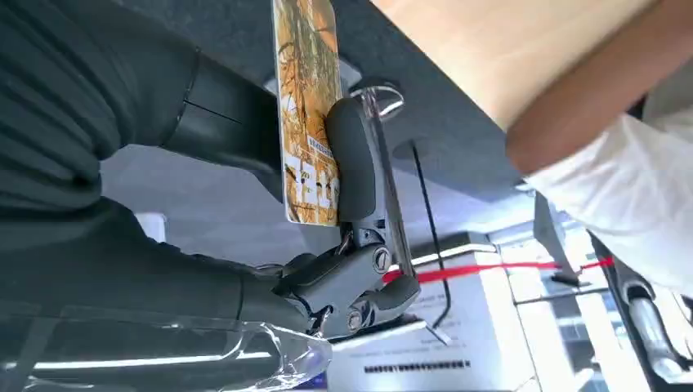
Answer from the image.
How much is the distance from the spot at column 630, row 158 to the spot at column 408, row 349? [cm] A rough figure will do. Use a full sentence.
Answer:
The segment joining the spot at column 630, row 158 and the spot at column 408, row 349 has a length of 590 cm.
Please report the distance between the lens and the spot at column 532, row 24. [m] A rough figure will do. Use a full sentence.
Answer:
The z-distance from the camera to the spot at column 532, row 24 is 0.38 m.
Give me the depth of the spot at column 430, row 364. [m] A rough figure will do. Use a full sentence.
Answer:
Relative to the camera, the spot at column 430, row 364 sits at a depth of 5.54 m.
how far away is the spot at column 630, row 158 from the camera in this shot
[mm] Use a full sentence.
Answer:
From the lens, the spot at column 630, row 158 is about 471 mm away.
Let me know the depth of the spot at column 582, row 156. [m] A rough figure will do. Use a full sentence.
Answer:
The spot at column 582, row 156 lies at roughly 0.48 m from the camera.
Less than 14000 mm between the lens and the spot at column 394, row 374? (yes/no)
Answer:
Yes
